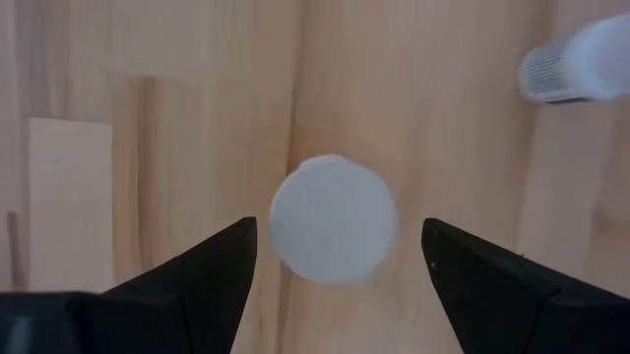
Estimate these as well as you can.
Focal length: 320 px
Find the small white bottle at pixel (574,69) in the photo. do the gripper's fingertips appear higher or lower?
In the photo, the gripper's fingertips appear lower than the small white bottle at pixel (574,69).
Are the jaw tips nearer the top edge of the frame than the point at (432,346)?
Yep.
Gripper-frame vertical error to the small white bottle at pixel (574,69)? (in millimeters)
It's 54 millimeters up in the gripper's frame.
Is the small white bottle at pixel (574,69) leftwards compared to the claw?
nope
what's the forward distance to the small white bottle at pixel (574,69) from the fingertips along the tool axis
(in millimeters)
Close to 54 millimeters.
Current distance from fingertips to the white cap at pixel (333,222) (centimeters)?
0.6 centimeters.
